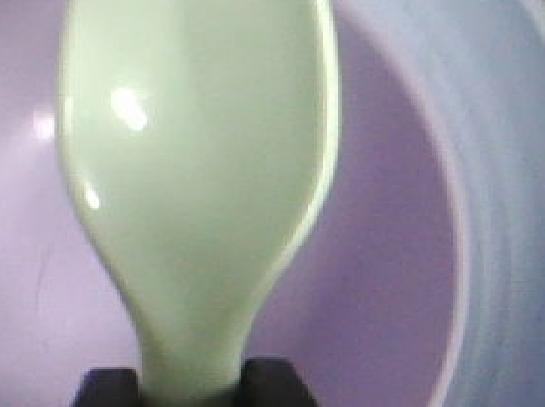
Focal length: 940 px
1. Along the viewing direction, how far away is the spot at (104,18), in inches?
Its depth is about 5.0 in.
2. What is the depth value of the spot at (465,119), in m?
Somewhere near 0.246 m.
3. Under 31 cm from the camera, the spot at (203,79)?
yes
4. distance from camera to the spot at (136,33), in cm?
Maybe 12.7 cm.
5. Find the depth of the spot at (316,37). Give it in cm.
About 12.8 cm.
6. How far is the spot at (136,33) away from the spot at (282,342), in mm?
Roughly 120 mm in a straight line.
